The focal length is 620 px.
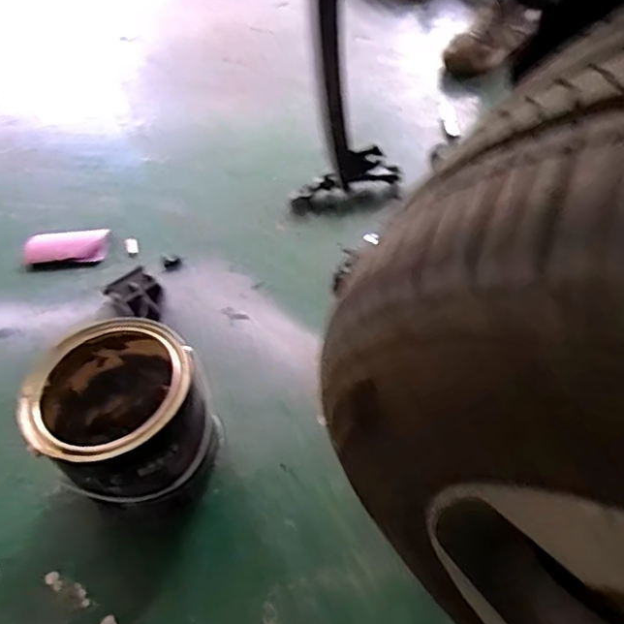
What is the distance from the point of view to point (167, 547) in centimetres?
68.7

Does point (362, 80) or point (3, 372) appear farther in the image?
point (362, 80)

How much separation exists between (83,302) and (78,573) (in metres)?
0.38

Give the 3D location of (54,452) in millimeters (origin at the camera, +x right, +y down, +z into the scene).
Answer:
(-230, 125, 593)

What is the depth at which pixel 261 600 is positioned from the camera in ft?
2.11

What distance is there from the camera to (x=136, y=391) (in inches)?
30.98

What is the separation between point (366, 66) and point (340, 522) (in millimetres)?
881

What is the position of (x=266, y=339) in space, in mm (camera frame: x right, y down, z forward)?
(-59, 36, 855)

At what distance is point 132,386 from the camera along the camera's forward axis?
2.565 ft

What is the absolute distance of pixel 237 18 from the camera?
1.44 metres

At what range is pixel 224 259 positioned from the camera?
0.95m

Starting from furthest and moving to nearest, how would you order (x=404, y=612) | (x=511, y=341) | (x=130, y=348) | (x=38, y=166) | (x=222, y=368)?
(x=38, y=166) → (x=222, y=368) → (x=130, y=348) → (x=404, y=612) → (x=511, y=341)

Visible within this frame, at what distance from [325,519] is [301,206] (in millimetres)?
493

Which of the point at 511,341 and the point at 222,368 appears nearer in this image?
the point at 511,341

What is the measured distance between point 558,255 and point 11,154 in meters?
1.23

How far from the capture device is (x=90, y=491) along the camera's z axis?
0.62 meters

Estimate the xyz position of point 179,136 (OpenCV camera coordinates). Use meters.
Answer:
(-0.242, -0.327, 1.163)

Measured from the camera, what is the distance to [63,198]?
3.527ft

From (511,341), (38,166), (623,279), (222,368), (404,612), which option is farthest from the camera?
(38,166)

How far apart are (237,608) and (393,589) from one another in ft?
0.51

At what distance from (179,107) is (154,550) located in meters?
0.84

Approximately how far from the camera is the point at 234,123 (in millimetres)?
1155

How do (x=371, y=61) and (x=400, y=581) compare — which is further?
(x=371, y=61)
